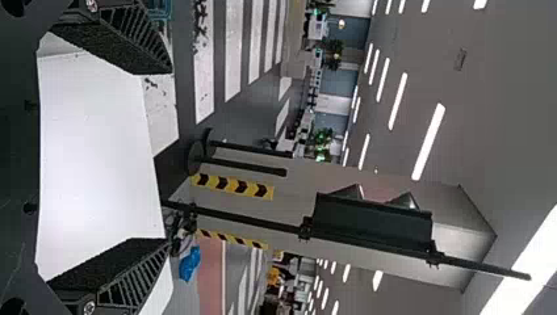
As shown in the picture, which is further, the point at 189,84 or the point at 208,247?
the point at 208,247

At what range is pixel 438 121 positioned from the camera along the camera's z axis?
3.872 metres

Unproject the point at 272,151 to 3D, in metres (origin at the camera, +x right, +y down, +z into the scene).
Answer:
(-0.062, -0.047, 2.916)

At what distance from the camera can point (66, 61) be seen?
407 mm

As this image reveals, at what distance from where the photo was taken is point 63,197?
1.446ft

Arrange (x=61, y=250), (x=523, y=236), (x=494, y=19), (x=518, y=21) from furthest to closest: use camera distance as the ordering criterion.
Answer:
1. (x=494, y=19)
2. (x=518, y=21)
3. (x=523, y=236)
4. (x=61, y=250)

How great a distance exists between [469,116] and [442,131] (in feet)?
2.104

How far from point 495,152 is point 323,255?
1831mm

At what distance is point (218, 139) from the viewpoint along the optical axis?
3298 millimetres

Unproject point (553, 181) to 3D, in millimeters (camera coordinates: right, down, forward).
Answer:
(1838, 172, 1889)

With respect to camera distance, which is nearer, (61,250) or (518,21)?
(61,250)

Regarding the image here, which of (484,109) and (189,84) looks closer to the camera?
(189,84)

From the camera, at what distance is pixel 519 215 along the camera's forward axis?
83.75 inches

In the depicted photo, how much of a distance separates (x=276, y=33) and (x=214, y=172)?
3506mm

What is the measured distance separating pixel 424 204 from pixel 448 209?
0.210 metres

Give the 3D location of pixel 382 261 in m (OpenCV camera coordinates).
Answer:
(0.988, 1.004, 2.687)

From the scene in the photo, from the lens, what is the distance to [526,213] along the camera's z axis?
6.810 feet

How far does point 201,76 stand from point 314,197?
1.491m

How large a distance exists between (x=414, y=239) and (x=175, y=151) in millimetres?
1858

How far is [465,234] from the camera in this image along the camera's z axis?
237.0 centimetres

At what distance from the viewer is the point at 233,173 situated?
280.6 cm

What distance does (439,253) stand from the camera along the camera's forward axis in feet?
5.370

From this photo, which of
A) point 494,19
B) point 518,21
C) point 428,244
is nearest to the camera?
point 428,244
